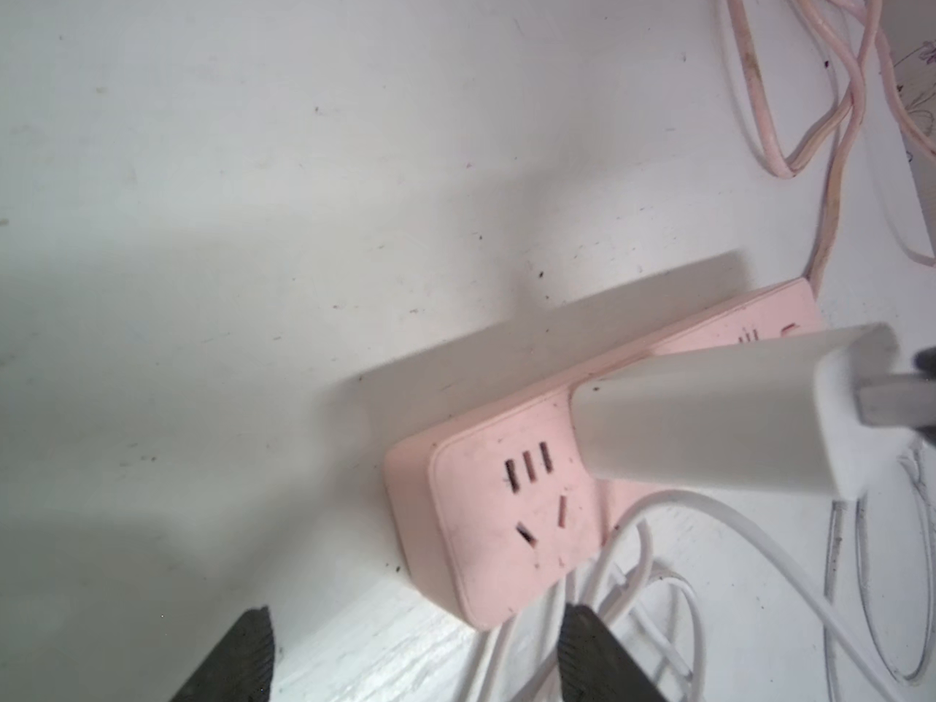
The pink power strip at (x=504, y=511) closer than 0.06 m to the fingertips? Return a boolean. true
